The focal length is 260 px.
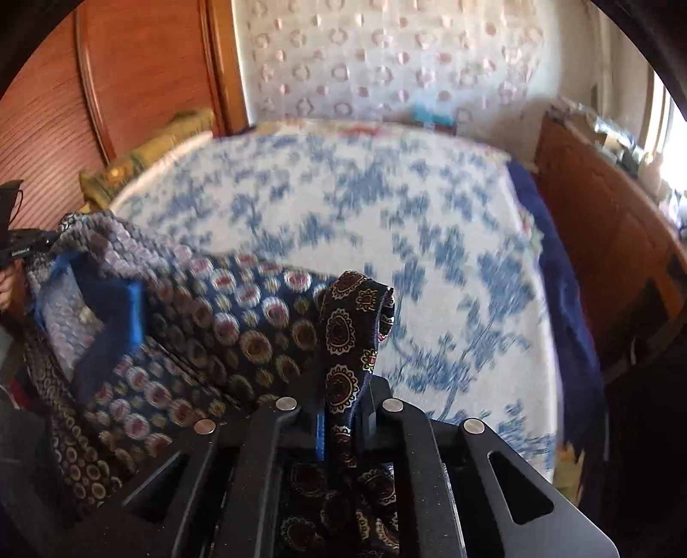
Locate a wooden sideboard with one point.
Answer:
(601, 223)

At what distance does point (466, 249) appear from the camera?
19.1 cm

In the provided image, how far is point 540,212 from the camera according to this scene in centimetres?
70.0

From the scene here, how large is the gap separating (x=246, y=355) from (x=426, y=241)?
0.156 m

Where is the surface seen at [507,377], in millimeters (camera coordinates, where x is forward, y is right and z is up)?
(122, 98, -55)

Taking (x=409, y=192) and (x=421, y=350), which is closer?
(x=421, y=350)

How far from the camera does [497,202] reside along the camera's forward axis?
239 millimetres

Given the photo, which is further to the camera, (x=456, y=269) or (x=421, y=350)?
(x=456, y=269)

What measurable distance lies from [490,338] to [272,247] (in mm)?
171

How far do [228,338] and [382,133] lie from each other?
1.275 m

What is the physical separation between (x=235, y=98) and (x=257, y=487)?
99.14 inches

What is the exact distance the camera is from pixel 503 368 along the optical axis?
127 millimetres

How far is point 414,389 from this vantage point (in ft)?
0.413

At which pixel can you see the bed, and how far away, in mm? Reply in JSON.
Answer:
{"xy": [387, 206], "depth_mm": 232}

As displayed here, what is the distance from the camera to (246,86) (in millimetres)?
1765

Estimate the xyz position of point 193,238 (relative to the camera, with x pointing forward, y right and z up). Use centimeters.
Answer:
(22.3, -13.9, 4.2)

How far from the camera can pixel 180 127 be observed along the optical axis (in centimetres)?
36.7

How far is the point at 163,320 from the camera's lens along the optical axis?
133 millimetres

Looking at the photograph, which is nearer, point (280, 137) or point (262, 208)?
point (262, 208)
